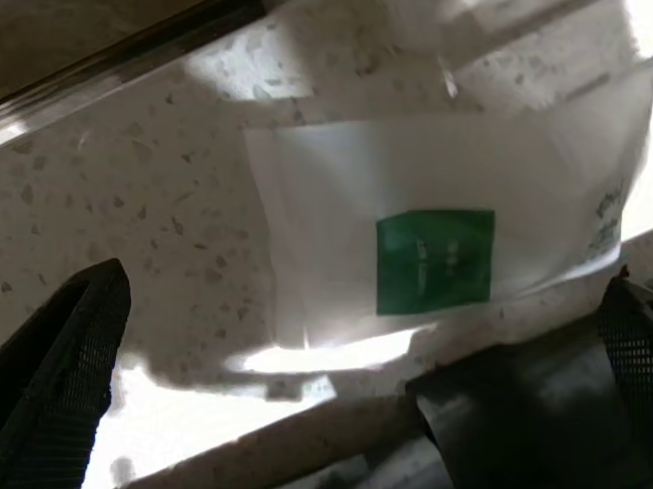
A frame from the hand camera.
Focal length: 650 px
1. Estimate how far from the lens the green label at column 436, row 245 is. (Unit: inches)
about 5.7 in
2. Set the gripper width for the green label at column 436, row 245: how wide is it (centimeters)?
about 2.6 cm
